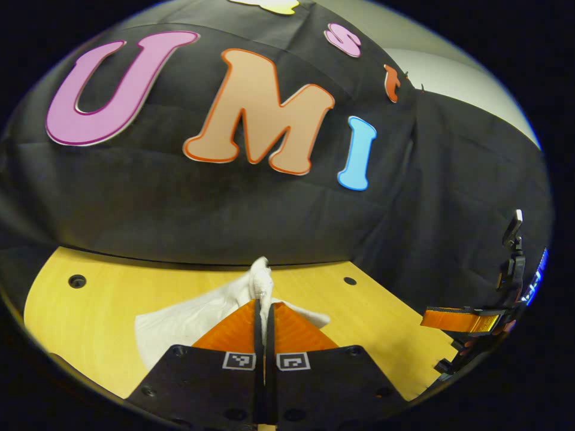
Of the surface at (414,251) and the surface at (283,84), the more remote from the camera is the surface at (414,251).
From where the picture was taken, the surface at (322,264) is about 0.689 meters away.
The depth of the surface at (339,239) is 0.670 meters.
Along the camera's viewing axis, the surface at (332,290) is 0.536 meters out.
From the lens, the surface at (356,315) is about 0.437 meters away.
